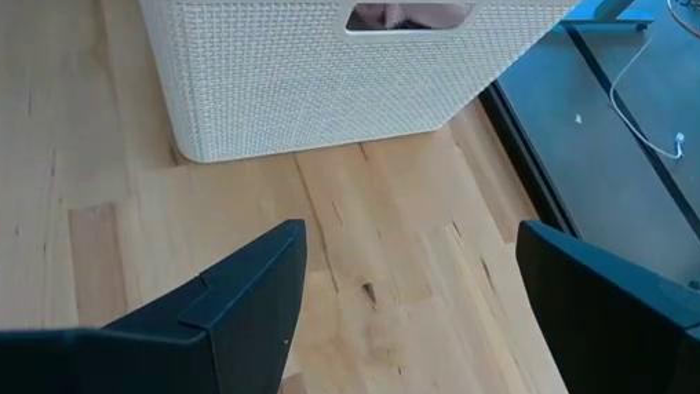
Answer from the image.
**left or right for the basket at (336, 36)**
left

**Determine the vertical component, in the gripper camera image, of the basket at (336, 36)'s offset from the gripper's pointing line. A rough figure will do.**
0.03 m up

